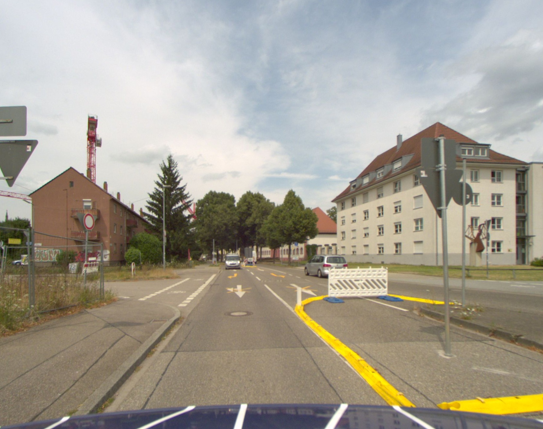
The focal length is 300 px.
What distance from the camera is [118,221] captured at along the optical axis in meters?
40.5

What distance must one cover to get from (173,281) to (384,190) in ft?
111

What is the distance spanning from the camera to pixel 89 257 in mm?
35853

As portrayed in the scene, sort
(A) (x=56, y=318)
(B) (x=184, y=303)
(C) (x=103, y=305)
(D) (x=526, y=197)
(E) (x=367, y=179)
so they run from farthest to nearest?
(E) (x=367, y=179)
(D) (x=526, y=197)
(B) (x=184, y=303)
(C) (x=103, y=305)
(A) (x=56, y=318)

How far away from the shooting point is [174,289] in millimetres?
15011

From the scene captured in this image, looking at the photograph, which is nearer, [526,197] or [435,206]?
[435,206]

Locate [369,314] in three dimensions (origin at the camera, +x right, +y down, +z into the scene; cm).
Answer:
(269, 279, 824)

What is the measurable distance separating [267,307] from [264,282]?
877 centimetres

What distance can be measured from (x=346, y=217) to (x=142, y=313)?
162 ft

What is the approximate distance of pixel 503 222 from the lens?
122 feet

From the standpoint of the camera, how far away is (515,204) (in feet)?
123

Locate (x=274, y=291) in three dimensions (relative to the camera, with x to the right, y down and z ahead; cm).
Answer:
(8, 354, 1326)

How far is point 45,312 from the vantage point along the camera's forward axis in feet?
20.1

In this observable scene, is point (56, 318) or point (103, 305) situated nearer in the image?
point (56, 318)

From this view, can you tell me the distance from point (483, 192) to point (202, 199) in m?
55.5

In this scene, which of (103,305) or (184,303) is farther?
(184,303)

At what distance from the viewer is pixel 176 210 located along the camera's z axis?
164 feet

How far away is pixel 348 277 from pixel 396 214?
33.9 meters

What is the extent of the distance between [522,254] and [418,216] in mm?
13290

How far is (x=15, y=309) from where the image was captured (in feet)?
18.1

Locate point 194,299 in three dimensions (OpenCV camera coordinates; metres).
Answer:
(-3.08, 3.34, 11.15)

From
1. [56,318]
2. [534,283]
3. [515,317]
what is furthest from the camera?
[534,283]

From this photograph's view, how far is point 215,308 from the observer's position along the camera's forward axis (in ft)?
30.0
